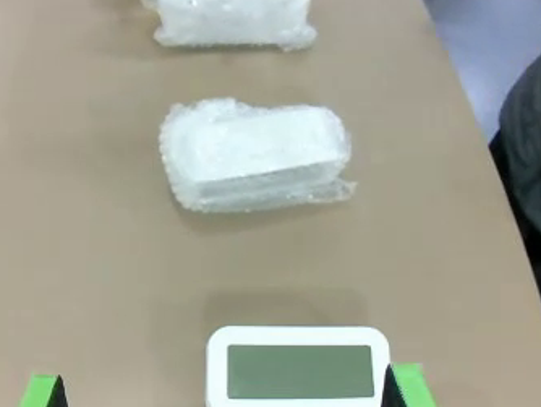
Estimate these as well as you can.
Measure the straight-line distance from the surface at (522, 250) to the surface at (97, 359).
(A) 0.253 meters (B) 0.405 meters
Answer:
B
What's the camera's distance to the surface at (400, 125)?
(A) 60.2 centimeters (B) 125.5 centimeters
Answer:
A
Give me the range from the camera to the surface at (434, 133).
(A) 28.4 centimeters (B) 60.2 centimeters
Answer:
B
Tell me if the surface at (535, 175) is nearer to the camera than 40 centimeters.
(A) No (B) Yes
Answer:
A
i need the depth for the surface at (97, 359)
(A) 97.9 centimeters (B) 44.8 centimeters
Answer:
B
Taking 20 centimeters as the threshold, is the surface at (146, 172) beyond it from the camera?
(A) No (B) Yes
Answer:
B
